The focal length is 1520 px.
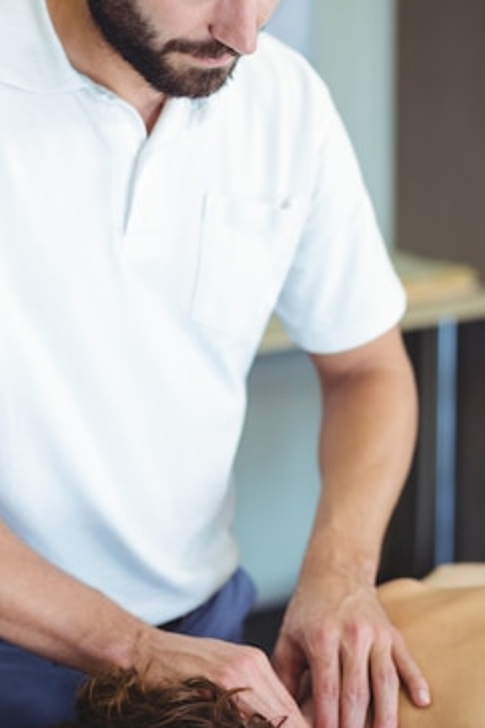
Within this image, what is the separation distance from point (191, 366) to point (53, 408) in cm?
18

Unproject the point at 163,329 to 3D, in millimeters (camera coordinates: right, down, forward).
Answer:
(-86, -37, 1638)

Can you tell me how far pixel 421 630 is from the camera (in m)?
1.70

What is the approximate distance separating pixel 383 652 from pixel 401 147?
7.31 feet

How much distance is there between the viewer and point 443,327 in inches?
138

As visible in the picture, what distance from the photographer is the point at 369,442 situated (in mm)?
1782

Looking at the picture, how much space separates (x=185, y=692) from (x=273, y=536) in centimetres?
237

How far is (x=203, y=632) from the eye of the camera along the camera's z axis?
1794 mm

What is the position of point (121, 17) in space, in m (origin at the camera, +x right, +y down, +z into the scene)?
(-0.12, -0.34, 1.46)

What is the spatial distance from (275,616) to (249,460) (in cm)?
38

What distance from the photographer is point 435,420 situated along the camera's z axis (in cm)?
360

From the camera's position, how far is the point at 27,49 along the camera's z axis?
152cm

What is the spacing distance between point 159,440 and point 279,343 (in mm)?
1346

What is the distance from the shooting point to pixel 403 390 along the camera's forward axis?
6.02 feet

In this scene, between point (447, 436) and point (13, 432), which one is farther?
point (447, 436)

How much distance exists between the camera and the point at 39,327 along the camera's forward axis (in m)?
1.56

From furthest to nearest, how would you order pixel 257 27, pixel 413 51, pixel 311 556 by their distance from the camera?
pixel 413 51 > pixel 311 556 > pixel 257 27

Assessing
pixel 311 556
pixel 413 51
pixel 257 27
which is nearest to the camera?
pixel 257 27

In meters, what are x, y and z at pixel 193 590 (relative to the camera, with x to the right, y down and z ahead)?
(-0.06, 0.26, 1.76)

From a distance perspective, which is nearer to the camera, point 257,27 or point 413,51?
point 257,27

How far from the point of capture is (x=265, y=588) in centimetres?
379

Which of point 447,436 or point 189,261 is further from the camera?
point 447,436

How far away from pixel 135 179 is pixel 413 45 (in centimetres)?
211
